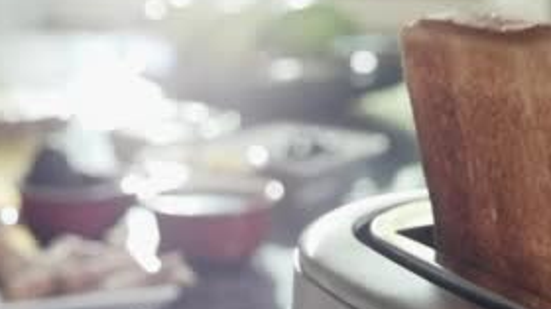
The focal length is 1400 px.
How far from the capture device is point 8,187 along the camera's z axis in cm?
147

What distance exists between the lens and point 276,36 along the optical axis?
2.06 meters

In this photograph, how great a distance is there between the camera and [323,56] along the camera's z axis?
2051mm

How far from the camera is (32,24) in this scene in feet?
13.8

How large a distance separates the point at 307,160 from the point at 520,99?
0.92 metres

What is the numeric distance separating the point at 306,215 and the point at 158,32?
0.93 meters

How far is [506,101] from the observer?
53cm

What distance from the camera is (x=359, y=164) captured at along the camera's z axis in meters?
1.50

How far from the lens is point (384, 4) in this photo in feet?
11.8

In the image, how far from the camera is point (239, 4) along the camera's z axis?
6.83 feet

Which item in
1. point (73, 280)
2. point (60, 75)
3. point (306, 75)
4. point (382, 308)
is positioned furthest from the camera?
point (60, 75)

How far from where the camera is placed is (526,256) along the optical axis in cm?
53

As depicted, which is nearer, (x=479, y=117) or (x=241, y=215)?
(x=479, y=117)

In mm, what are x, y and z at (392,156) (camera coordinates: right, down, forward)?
(136, 2, 1631)

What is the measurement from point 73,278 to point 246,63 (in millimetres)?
903

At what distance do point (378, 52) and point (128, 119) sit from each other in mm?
412

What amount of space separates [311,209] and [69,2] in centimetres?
290

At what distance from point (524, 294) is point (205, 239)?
675 millimetres

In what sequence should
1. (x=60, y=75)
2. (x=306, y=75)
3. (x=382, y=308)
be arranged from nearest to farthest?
(x=382, y=308), (x=306, y=75), (x=60, y=75)

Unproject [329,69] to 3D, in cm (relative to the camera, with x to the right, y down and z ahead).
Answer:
(7, -11, 187)

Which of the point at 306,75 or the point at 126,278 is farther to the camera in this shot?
the point at 306,75

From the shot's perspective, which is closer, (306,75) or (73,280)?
(73,280)

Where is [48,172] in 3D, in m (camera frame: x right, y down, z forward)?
(-0.20, 0.02, 1.27)
